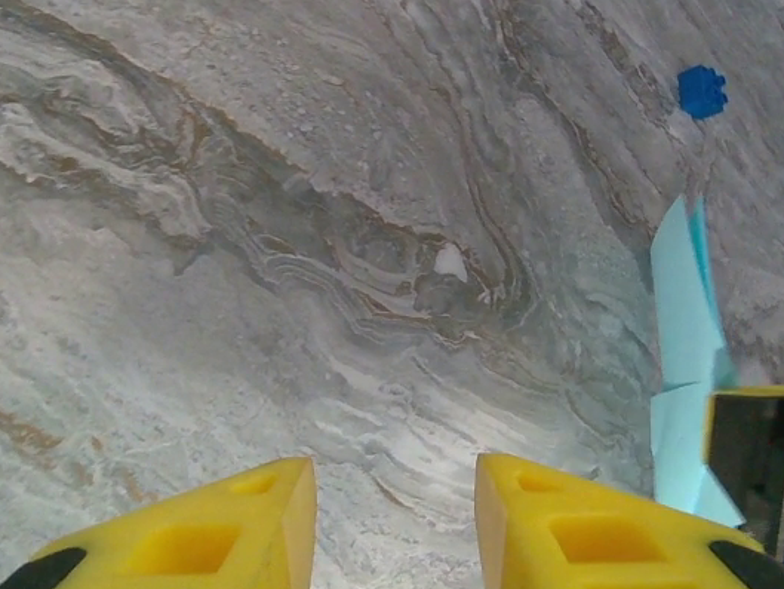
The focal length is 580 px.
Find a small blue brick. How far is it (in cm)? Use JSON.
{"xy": [704, 100], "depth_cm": 45.9}
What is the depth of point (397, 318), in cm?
26.7
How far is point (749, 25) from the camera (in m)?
0.585
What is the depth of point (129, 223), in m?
0.205
